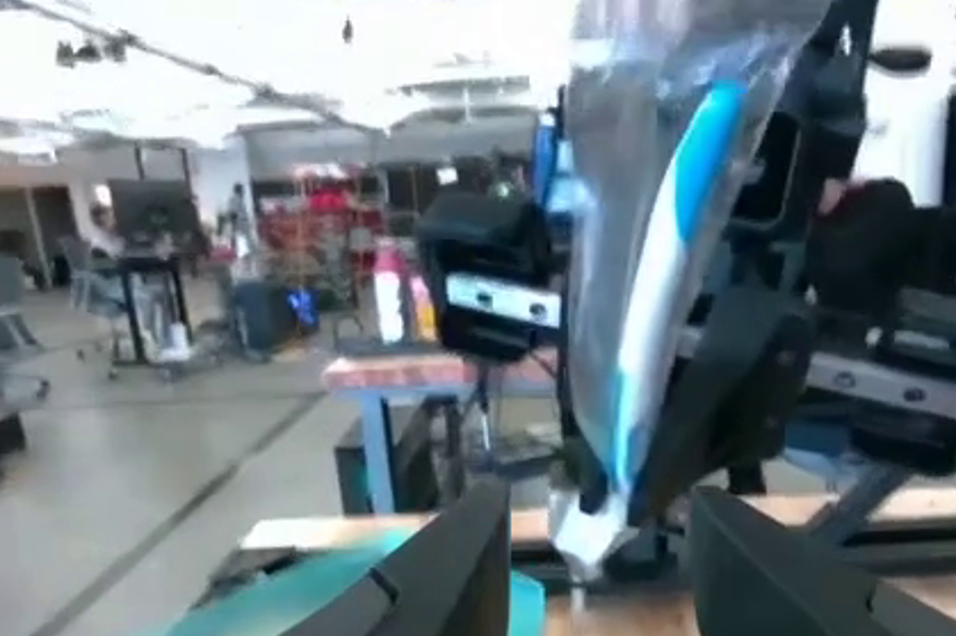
Across and up/down, how far is the blue handle @ column 655, row 256 from where the TCP is pointing (m)? Right: 0.009 m, up: 0.037 m.
I need the approach-axis distance from the fingertips to the blue handle @ column 655, row 256. [m] 0.020 m.
